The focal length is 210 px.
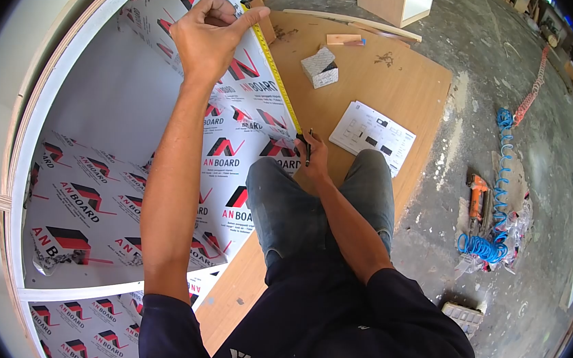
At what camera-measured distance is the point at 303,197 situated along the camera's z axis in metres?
0.557

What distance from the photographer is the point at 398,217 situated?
700 millimetres

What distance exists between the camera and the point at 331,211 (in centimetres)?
46.6

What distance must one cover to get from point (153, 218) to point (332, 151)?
0.704 metres

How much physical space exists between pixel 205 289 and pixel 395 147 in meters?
0.947

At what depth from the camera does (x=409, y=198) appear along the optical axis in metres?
0.732

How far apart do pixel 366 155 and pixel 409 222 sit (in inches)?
14.20

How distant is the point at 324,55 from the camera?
2.584 ft

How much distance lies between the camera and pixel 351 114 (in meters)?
0.821

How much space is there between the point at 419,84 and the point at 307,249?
0.914 m

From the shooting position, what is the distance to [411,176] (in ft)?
2.336

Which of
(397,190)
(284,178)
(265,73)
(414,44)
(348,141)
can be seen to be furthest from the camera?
(414,44)

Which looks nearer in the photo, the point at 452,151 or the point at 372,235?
the point at 372,235

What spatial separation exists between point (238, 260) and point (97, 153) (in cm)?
75.8

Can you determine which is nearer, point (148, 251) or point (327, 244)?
point (148, 251)

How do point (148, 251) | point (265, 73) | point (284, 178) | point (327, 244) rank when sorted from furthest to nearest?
point (284, 178)
point (327, 244)
point (265, 73)
point (148, 251)

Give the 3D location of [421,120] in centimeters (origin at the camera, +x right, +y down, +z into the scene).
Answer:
(57.4, -25.5, 74.7)

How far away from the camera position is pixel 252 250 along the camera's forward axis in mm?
811

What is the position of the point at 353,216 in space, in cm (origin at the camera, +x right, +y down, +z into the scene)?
(14.2, 7.9, 42.8)

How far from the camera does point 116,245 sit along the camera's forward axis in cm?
35.7

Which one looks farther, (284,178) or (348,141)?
(348,141)

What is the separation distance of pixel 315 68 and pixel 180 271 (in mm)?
858

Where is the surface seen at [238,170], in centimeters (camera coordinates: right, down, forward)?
(-18.3, -3.2, 80.1)
